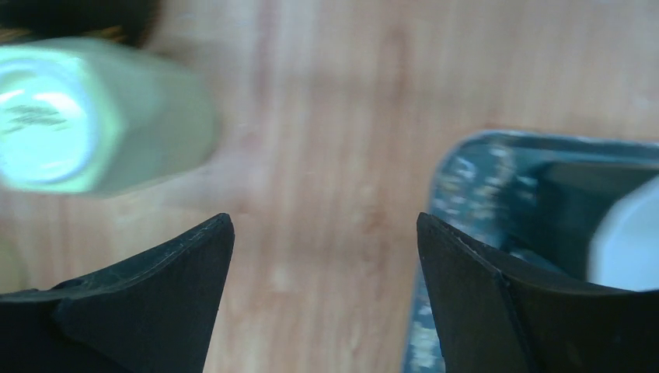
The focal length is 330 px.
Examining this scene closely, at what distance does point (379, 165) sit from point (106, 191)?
0.573 feet

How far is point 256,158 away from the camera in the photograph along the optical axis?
0.813 feet

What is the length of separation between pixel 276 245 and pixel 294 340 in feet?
0.28

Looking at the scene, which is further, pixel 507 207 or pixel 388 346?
pixel 388 346

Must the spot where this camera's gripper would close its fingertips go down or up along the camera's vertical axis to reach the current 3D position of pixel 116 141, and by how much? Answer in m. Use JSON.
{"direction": "up", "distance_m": 0.036}

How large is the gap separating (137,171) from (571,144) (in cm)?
29.4

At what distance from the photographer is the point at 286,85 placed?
238 millimetres

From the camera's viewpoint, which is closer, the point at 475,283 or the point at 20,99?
the point at 475,283

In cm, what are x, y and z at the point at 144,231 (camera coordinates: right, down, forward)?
(-14.0, 3.7, 25.6)

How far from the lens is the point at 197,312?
0.373ft

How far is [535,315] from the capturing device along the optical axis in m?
0.07

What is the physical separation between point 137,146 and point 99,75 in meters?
0.03

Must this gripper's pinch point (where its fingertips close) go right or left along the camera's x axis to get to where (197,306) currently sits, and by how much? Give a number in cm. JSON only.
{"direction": "left", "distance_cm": 3.8}

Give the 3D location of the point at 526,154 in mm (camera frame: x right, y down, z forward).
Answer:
(152, -23, 250)

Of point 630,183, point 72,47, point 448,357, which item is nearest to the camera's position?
point 448,357

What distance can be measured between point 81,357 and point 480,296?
0.09 m

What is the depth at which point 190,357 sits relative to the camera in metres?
0.11

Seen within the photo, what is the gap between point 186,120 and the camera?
0.20 m

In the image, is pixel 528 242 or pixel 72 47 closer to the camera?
pixel 72 47

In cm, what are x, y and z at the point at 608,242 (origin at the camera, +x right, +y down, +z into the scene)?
(13.3, 2.7, 15.5)

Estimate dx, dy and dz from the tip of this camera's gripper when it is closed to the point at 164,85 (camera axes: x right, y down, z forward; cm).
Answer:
(-7.9, -7.0, 2.5)

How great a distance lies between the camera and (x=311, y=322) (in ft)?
0.91

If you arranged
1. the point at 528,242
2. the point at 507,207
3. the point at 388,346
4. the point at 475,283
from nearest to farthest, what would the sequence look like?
the point at 475,283
the point at 528,242
the point at 507,207
the point at 388,346

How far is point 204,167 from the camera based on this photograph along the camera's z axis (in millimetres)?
248

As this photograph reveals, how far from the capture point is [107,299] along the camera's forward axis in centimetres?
6.7

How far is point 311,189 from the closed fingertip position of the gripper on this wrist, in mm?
106

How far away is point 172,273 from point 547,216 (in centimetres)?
21.8
